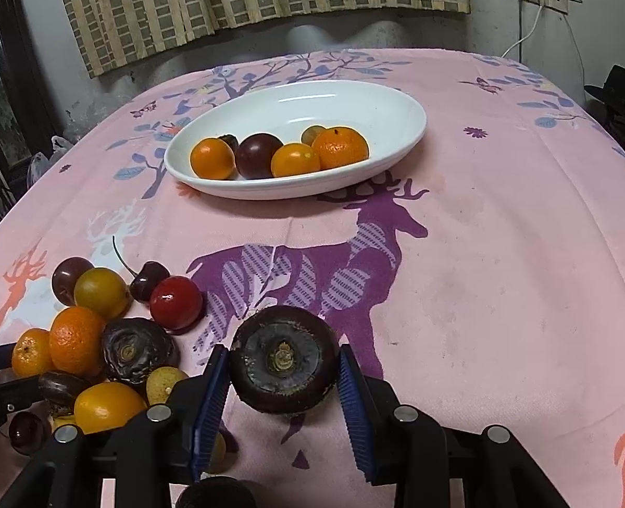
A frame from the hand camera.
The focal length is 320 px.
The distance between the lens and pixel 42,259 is 25.1 centimeters.
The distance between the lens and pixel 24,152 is 108.8 centimeters.
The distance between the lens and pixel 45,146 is 111.0 centimeters.
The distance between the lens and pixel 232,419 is 13.5 centimeters.
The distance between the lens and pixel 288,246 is 21.1 centimeters.
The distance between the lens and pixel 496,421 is 11.3 centimeters.
